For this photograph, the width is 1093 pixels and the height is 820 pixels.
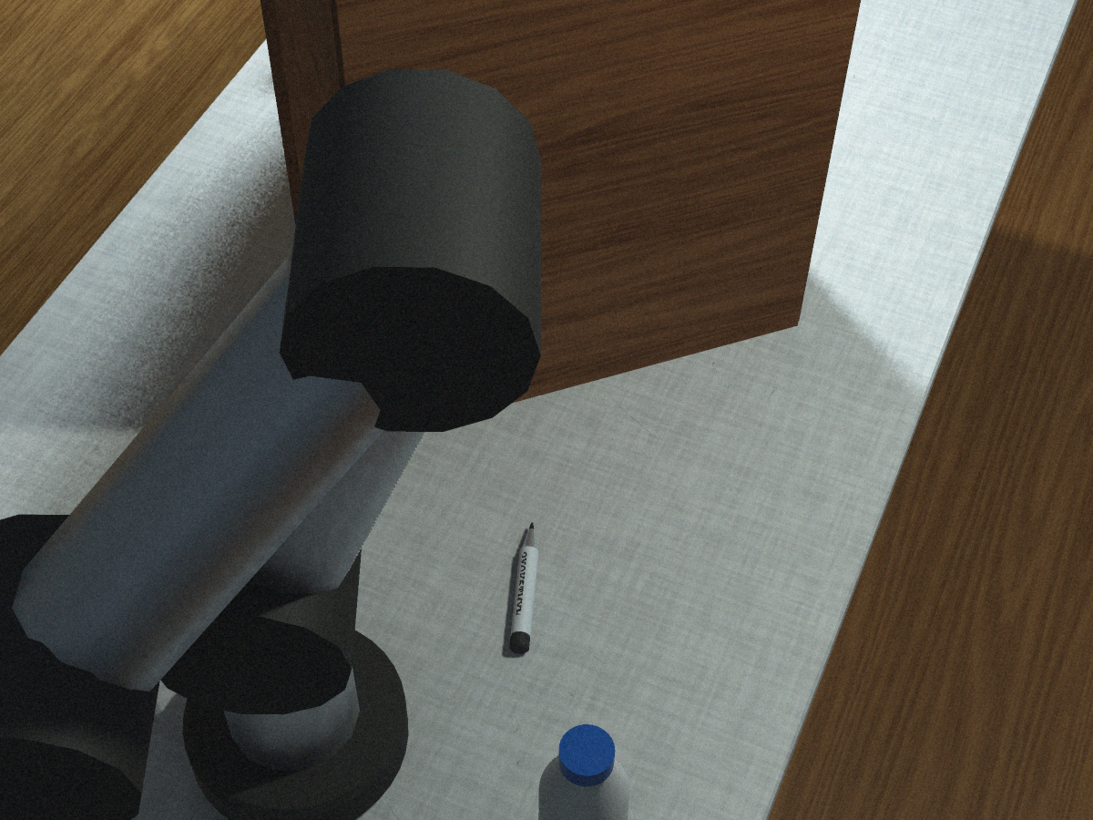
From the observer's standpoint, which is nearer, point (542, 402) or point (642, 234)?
point (642, 234)

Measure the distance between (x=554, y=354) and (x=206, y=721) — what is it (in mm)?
362

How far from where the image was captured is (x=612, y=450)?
3.955 feet

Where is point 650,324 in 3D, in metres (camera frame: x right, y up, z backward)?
(0.076, 0.062, -1.217)

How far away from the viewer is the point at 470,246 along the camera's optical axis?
2.135 feet

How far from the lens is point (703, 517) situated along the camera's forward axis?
3.839 feet

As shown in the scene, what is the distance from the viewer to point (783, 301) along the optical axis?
49.24 inches

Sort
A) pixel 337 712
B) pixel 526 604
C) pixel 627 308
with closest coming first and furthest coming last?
1. pixel 337 712
2. pixel 526 604
3. pixel 627 308

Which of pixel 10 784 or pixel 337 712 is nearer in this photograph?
pixel 10 784

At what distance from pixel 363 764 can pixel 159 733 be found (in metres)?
0.145

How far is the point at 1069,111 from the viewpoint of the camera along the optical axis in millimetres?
2335

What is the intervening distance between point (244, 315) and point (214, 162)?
713 millimetres

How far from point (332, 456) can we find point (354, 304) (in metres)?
0.085

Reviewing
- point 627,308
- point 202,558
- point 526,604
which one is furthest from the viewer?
point 627,308

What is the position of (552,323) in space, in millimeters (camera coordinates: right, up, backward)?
(4, 61, -1177)

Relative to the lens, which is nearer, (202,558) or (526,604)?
(202,558)

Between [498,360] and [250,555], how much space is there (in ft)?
0.479

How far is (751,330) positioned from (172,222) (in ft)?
1.551

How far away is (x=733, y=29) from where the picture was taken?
3.348 ft

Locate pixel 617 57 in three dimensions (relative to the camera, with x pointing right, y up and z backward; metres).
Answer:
(0.043, 0.212, -1.005)

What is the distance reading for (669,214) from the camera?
1.131m

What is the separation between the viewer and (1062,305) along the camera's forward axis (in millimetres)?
2110

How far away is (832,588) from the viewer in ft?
3.723
